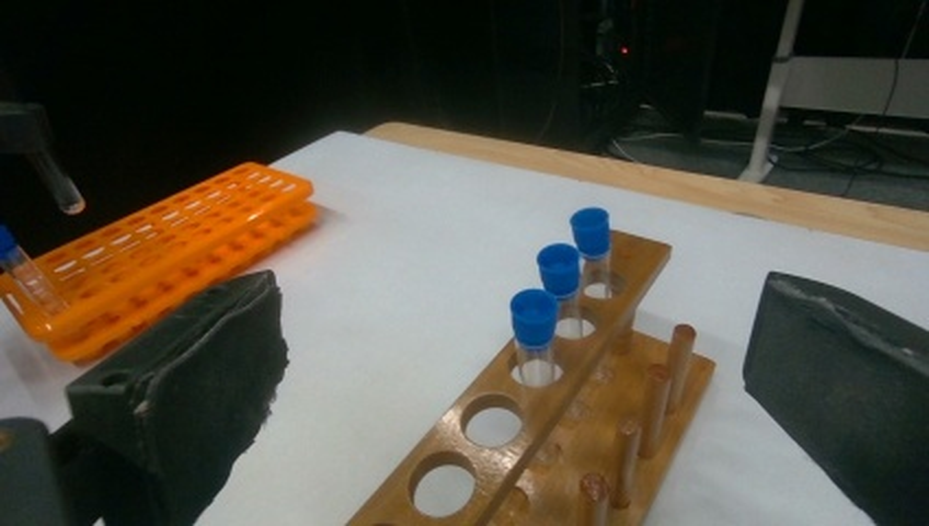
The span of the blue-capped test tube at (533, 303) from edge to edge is 1.3 centimetres.
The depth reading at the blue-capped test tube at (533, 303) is 16.8 centimetres.
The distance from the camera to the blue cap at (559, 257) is 18.5 centimetres.
